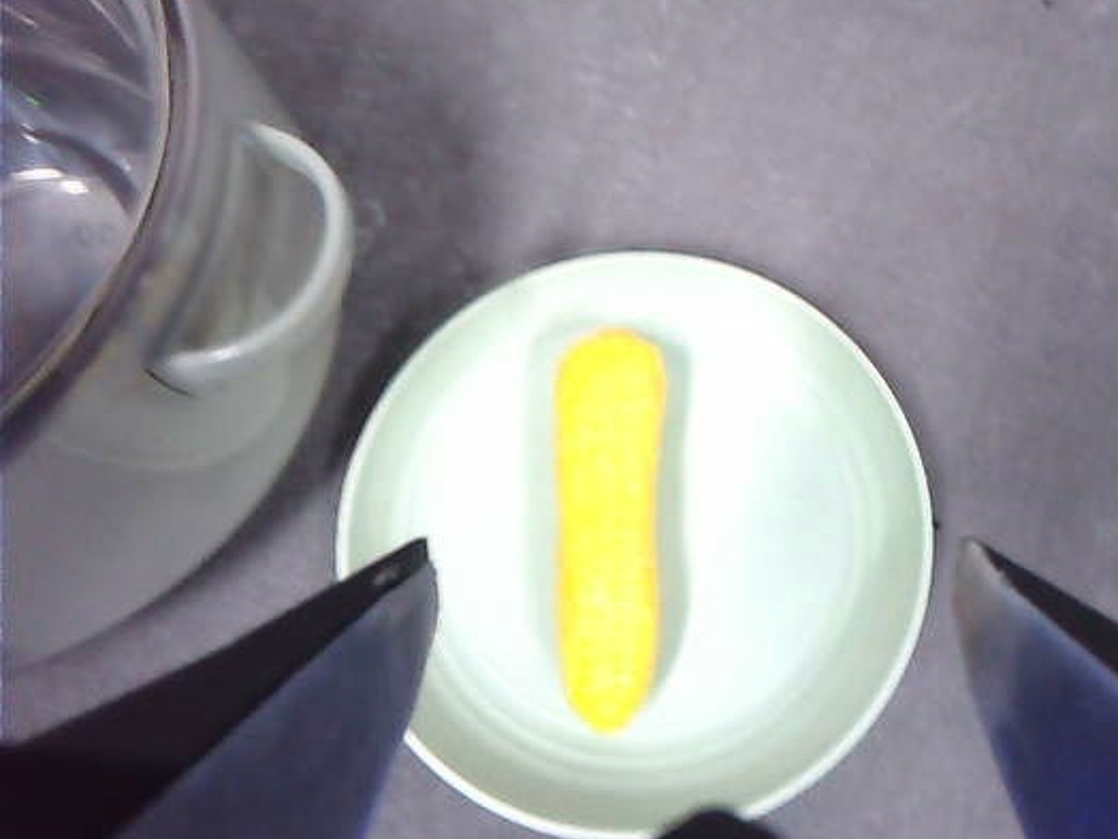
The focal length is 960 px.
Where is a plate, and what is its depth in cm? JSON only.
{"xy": [822, 511], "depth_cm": 35.1}
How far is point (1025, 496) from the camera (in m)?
0.36
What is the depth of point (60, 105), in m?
0.34
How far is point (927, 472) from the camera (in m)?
0.36
